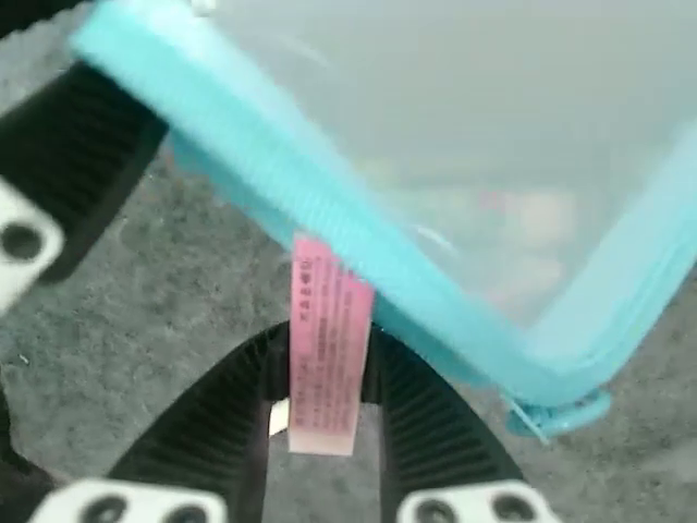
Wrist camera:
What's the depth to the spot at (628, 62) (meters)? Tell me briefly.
About 0.176 m.
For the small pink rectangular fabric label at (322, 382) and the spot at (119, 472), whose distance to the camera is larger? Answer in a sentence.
The small pink rectangular fabric label at (322, 382), it's more distant.
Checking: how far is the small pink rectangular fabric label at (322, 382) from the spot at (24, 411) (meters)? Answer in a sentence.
They're about 0.174 m apart.
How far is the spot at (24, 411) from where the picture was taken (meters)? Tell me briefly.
0.224 m, roughly.
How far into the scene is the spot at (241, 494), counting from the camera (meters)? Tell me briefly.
Close to 0.080 m.
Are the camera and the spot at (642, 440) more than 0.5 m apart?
No.
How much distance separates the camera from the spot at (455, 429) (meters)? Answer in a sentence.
It's about 0.094 m away.
